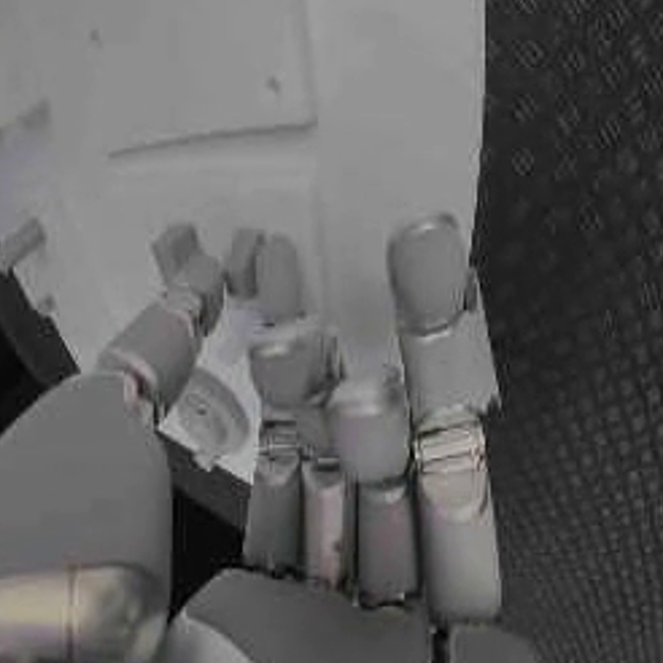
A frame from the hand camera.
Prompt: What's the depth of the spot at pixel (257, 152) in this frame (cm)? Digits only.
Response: 12.3

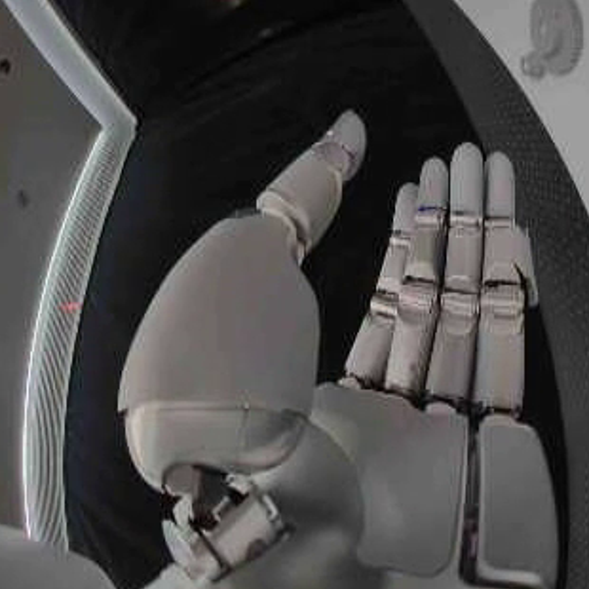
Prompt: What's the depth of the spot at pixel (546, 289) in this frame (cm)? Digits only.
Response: 20.9

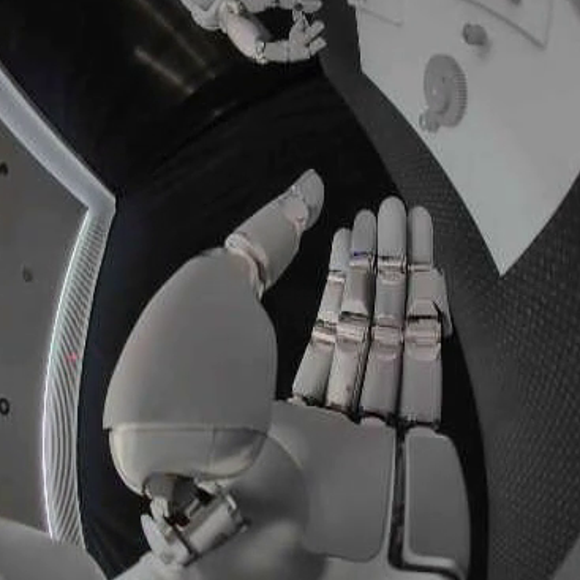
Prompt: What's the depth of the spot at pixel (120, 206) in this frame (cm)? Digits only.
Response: 135.4

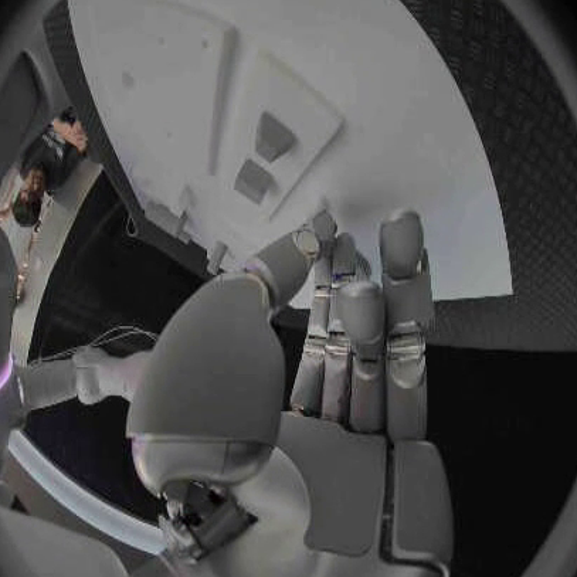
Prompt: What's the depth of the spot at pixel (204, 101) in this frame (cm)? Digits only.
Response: 9.0

